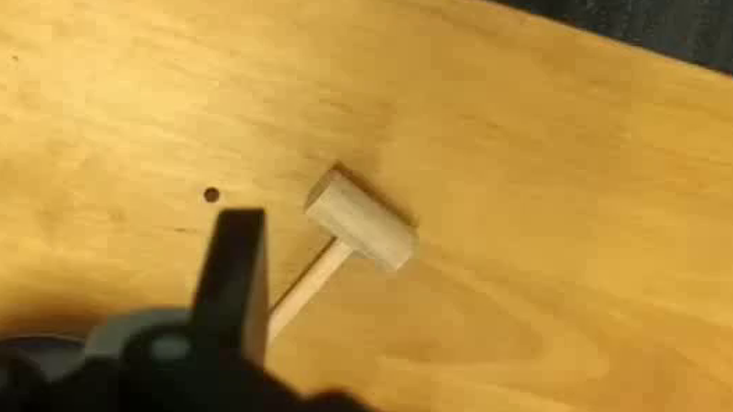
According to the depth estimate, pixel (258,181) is 58 centimetres from the camera.
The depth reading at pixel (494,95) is 57 centimetres.
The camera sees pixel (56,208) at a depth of 58 centimetres.
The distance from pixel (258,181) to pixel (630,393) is 26 centimetres.
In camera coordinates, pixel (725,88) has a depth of 58 centimetres.
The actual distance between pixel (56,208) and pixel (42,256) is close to 3 centimetres.
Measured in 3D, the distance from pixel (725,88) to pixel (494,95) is 13 centimetres.
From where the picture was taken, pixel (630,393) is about 64 centimetres away.
